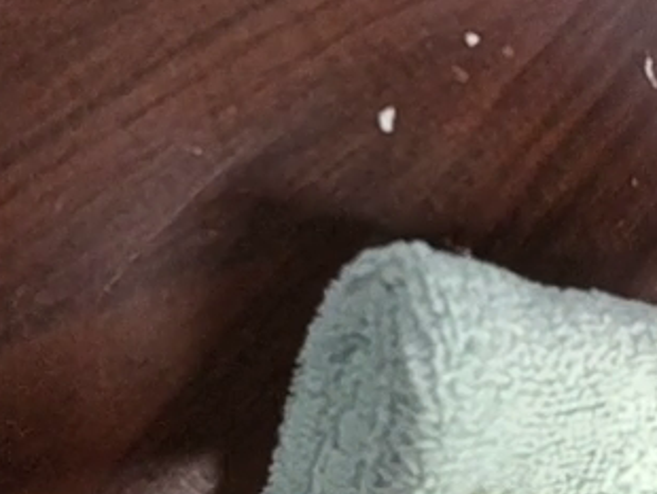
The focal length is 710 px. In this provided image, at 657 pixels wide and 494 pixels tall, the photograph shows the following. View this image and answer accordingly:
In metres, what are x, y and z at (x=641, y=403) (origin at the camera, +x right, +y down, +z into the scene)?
(0.043, 0.023, 0.092)

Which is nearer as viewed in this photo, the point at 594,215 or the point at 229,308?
the point at 229,308

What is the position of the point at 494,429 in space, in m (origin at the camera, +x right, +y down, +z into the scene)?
(0.019, 0.022, 0.081)

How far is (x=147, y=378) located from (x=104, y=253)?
0.017 metres

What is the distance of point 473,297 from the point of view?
83 millimetres

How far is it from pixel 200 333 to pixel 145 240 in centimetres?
1.5

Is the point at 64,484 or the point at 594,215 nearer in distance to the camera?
the point at 64,484

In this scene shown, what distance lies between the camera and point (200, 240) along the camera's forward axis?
9.4 centimetres

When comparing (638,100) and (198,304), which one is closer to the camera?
(198,304)

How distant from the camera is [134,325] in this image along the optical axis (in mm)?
91

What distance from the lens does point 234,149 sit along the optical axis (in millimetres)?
95

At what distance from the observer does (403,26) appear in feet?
0.345

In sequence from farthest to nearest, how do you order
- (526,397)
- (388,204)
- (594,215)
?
(594,215)
(388,204)
(526,397)

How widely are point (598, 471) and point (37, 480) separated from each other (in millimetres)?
74

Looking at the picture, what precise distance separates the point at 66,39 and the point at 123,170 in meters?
0.018

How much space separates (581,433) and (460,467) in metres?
0.020

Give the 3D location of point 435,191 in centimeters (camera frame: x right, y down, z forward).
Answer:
(1.7, -0.9, 11.1)

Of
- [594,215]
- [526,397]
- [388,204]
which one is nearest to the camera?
[526,397]

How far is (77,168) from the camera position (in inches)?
3.36

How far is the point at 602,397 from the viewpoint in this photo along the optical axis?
0.089m

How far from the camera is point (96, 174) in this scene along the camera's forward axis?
0.087 meters

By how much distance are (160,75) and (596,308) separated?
0.067 m

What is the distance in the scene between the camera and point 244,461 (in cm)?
9.9
